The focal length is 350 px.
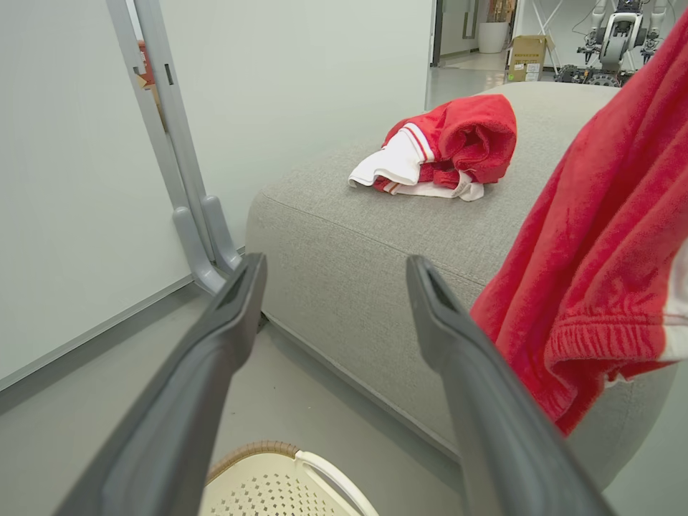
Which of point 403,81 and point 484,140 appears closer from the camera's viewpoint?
point 484,140

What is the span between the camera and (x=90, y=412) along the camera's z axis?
1.902ft

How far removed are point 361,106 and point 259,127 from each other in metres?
0.39

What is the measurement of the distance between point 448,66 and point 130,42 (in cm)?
433.6

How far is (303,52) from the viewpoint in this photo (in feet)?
2.67

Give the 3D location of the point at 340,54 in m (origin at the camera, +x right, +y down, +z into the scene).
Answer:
(-0.009, -0.541, 0.907)

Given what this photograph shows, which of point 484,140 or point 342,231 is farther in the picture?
point 342,231

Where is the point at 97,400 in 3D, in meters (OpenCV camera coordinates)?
(-0.438, 0.255, 0.597)

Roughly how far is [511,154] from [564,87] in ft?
2.56

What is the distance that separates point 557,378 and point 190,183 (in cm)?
70.8

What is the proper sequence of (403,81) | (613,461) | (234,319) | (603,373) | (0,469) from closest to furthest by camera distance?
(234,319)
(603,373)
(613,461)
(0,469)
(403,81)

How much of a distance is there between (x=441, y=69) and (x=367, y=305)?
4.29 metres

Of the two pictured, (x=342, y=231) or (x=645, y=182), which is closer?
(x=645, y=182)

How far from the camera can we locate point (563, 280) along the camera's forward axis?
172mm

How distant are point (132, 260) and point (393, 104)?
927 millimetres

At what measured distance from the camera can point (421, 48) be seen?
3.876 feet

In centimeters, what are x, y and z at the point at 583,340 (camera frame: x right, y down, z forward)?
(10.0, 3.4, 15.0)

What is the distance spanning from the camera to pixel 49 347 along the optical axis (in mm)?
593

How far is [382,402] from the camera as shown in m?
0.51

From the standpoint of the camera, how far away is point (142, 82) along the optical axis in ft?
1.89

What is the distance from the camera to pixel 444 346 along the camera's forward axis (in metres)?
0.08

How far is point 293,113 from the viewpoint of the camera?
853 mm

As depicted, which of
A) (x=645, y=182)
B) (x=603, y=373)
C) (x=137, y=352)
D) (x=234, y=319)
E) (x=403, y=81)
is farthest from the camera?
(x=403, y=81)
